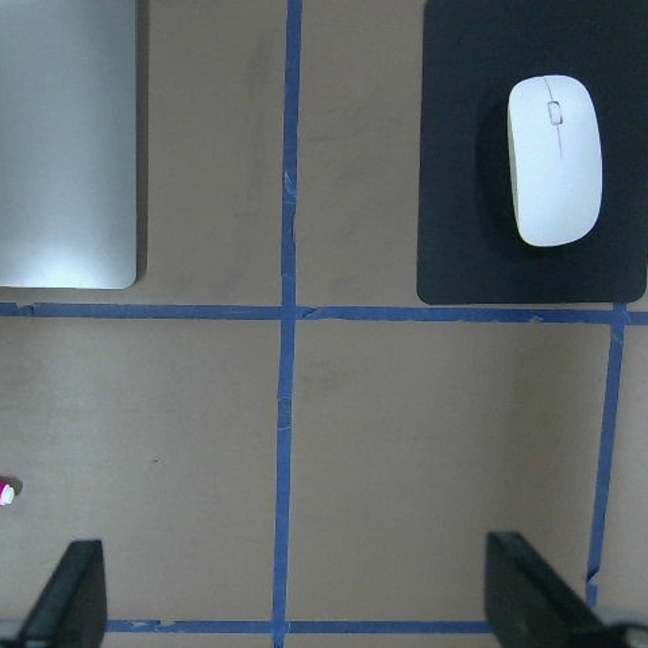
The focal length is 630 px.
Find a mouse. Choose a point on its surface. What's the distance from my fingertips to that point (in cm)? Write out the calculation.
Where the fingertips would meet: pixel (290, 550), depth ≈ 16.0 cm
Mouse: pixel (552, 158), depth ≈ 40.8 cm
Forward = object depth - fingertip depth = 40.8 - 16.0 = 24.8 cm
Right of the fingertips ≈ 18.9 cm
Down from the fingertips ≈ -16.5 cm
Total distance = sqrt(forward^2 + right^2 + down^2) = sqrt(24.8^2 + 18.9^2 + (-16.5)^2) = 35.3 cm
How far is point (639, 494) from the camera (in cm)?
46.5
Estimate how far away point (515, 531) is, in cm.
46.7
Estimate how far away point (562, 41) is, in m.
0.421
